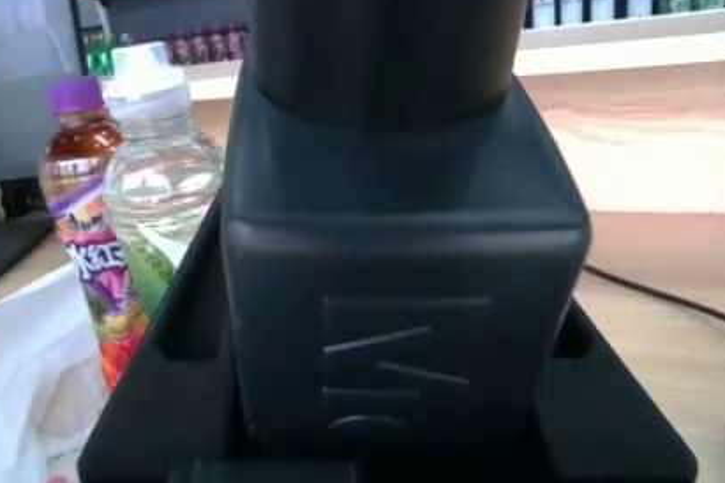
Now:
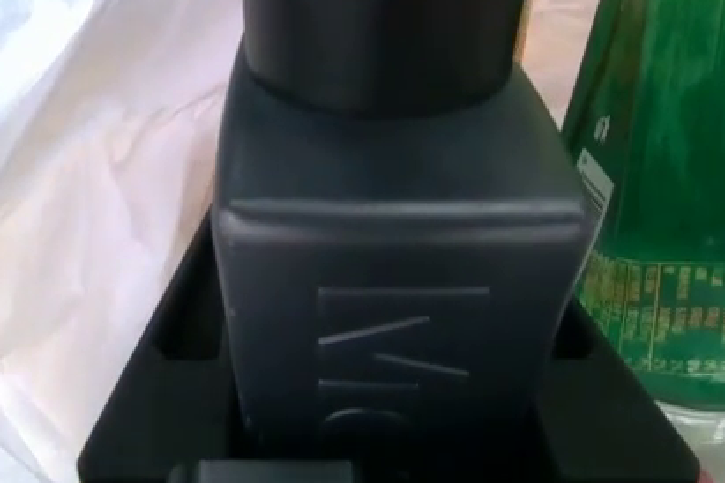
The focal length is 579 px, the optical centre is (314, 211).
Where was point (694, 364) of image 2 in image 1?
hidden
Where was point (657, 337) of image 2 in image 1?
hidden
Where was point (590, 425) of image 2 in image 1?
on the gripper
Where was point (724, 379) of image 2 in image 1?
hidden
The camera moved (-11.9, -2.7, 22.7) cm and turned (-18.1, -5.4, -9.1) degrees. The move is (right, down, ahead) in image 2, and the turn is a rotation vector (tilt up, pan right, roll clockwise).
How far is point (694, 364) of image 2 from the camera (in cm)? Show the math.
Same point in image 1: hidden, so can't triangulate
Depth by eye ≈ 11.1 cm
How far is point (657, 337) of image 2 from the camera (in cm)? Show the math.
Same point in image 1: hidden, so can't triangulate
Depth by eye ≈ 11.1 cm
